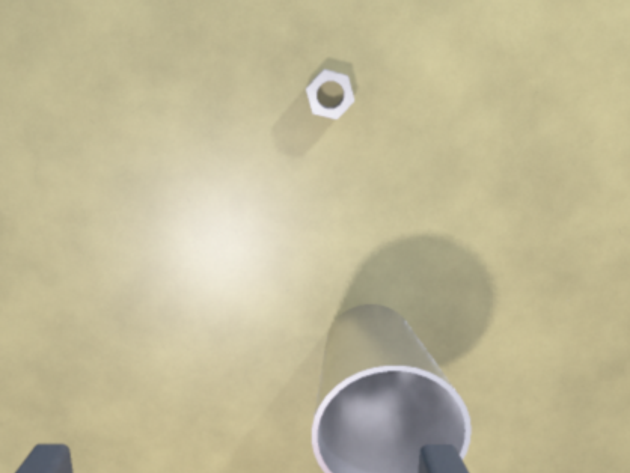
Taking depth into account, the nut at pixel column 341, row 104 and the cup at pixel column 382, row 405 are 19.8 cm apart.
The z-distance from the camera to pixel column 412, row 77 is 41.3 cm.
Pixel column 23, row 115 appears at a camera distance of 41.1 cm.
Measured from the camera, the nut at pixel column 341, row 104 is 40.3 cm away.
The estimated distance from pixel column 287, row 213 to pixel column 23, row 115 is 17.6 cm.
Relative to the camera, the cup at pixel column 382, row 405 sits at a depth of 44.5 cm.
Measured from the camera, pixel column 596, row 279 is 45.7 cm away.
